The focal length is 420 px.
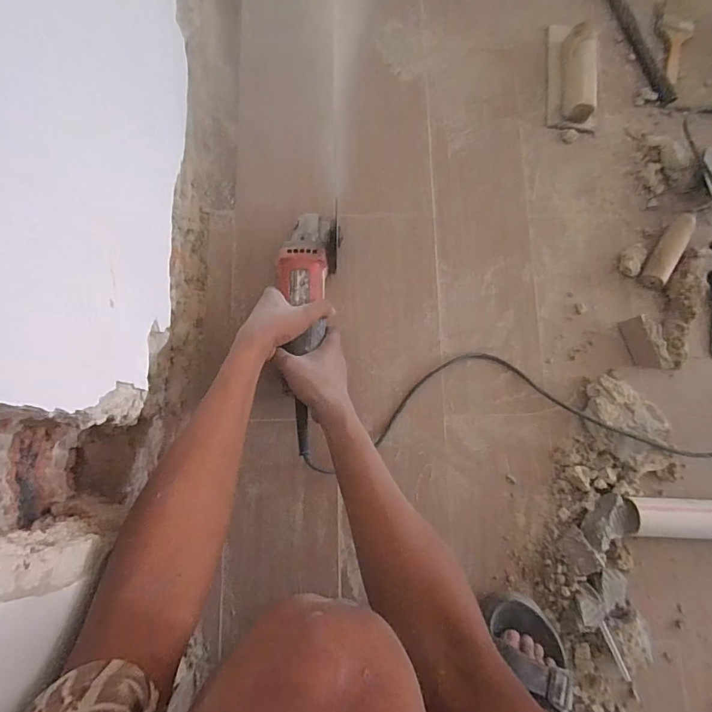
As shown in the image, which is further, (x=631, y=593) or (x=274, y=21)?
(x=274, y=21)

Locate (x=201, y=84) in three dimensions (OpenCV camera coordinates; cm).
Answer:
(-23.5, -41.2, 64.2)

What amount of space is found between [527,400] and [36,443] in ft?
1.82

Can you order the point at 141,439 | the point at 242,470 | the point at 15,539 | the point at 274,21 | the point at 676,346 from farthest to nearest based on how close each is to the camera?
1. the point at 274,21
2. the point at 676,346
3. the point at 242,470
4. the point at 141,439
5. the point at 15,539

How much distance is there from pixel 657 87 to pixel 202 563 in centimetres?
93.0

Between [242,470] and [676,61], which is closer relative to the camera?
[242,470]

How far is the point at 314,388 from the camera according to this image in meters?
0.46

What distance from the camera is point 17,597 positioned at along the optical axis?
223mm

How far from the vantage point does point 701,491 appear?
0.62 metres

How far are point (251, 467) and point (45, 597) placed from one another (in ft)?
1.01

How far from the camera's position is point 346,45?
0.67 meters

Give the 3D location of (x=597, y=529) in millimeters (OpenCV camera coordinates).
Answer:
(307, 221, 538)

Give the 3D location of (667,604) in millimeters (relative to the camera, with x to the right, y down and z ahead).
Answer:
(414, 330, 562)

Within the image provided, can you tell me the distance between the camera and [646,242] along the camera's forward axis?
65.1 cm

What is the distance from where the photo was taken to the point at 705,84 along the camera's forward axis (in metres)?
0.71

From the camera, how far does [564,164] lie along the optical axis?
0.66 m

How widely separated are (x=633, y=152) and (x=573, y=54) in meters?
0.18

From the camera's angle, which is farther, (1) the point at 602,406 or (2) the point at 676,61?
(2) the point at 676,61

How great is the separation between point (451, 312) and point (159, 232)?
0.39 meters

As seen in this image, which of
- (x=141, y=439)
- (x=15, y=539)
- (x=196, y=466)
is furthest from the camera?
(x=141, y=439)

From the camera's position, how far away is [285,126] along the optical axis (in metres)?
0.65

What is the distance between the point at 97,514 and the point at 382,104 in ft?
2.17

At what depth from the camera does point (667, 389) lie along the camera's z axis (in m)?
0.60
